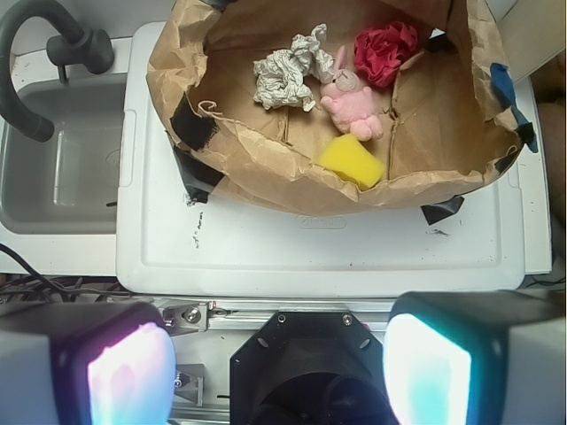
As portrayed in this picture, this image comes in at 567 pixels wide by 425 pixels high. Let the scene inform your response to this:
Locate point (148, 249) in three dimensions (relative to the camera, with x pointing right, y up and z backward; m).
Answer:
(-0.122, -0.033, -0.292)

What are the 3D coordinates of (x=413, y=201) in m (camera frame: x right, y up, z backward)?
(0.084, 0.009, -0.169)

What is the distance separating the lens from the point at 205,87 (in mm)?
299

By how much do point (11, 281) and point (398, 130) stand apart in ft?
1.45

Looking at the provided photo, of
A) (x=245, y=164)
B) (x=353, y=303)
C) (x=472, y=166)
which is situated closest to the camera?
(x=245, y=164)

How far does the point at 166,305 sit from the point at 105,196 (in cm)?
13.4

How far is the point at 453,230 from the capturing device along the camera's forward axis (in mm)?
281

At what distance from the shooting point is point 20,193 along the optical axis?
0.31 meters

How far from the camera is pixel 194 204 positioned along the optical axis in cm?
29.4

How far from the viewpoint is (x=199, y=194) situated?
11.33 inches

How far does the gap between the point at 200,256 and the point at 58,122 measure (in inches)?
9.07

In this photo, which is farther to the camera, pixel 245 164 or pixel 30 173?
pixel 30 173

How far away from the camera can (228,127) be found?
0.17 m

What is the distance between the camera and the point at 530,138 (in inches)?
6.42

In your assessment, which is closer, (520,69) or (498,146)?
(498,146)

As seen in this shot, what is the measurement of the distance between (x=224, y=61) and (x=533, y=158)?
0.34 meters

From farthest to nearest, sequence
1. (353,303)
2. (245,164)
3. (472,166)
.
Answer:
(353,303), (472,166), (245,164)

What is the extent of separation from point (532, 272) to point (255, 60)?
14.08 inches

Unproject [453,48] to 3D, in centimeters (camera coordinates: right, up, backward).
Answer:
(17.7, 16.3, -26.3)

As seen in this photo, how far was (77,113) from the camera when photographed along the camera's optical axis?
1.045 feet

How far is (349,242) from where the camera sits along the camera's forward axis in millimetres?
284

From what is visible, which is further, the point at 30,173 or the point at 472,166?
the point at 30,173

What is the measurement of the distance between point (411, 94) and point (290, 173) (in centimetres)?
20.0
